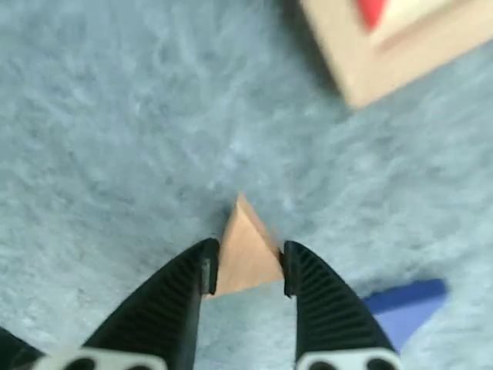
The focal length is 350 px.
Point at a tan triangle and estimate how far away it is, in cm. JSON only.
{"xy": [244, 254], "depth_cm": 11.2}
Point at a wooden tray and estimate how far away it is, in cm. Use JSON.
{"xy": [386, 73], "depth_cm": 8.3}
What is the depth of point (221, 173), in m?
0.109
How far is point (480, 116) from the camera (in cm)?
9.5
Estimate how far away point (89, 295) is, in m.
0.144
